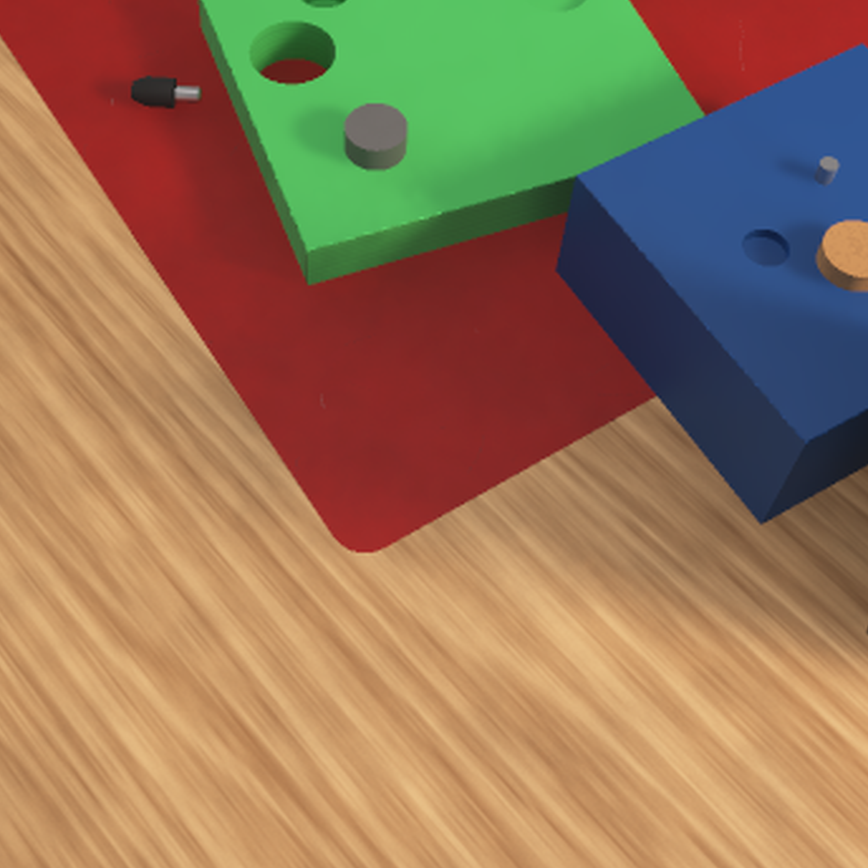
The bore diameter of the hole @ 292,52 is 44 millimeters.
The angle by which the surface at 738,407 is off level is 90 degrees.
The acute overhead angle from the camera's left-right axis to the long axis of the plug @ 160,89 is 4 degrees.
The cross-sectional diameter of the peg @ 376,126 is 30 millimeters.
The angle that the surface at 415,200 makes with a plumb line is 90 degrees.
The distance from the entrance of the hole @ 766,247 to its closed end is 5 millimeters.
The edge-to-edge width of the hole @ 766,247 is 19 millimeters.
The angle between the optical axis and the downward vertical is 30 degrees.
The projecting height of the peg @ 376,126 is 14 millimeters.
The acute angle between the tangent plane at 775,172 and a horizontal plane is 0 degrees.
